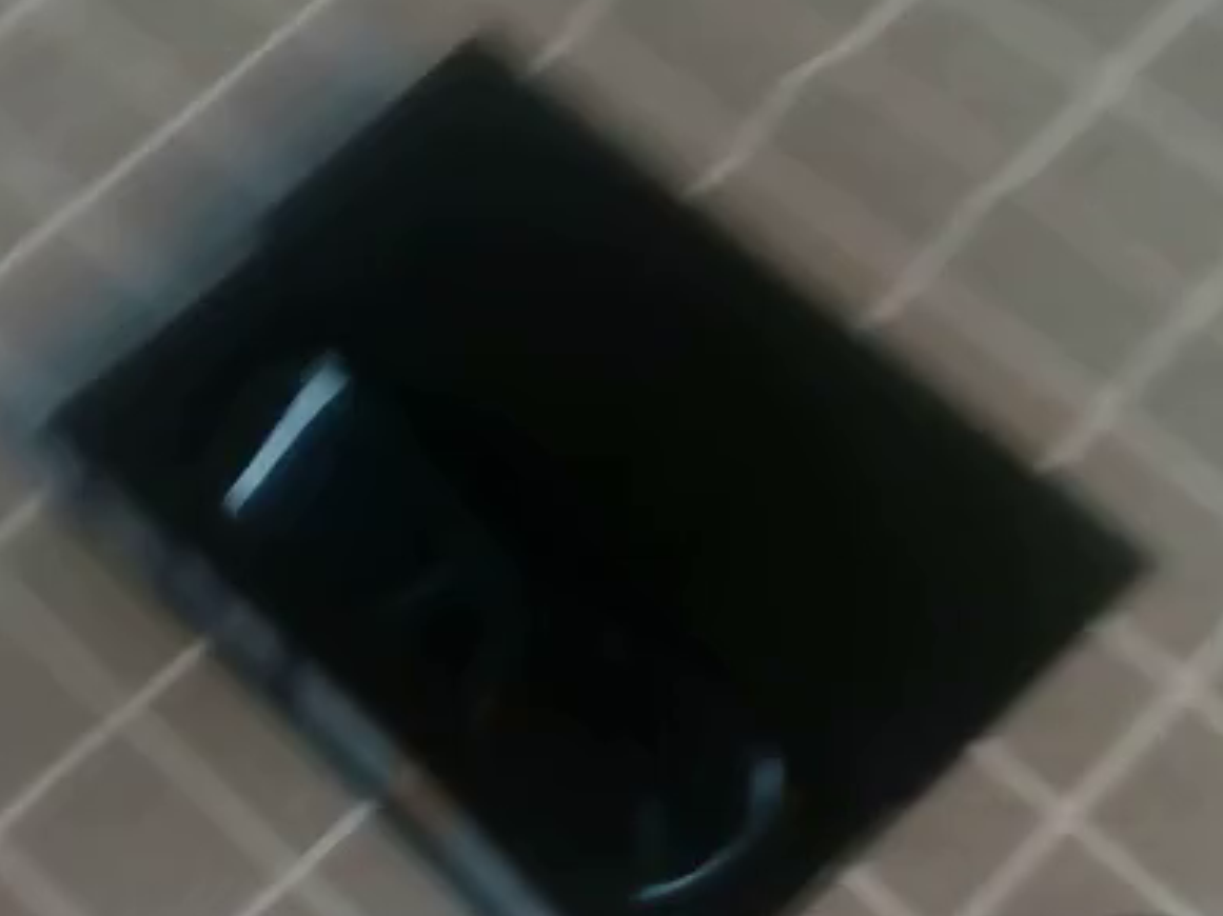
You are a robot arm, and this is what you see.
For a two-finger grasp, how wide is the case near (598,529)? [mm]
131 mm.
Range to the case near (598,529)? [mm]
359 mm.
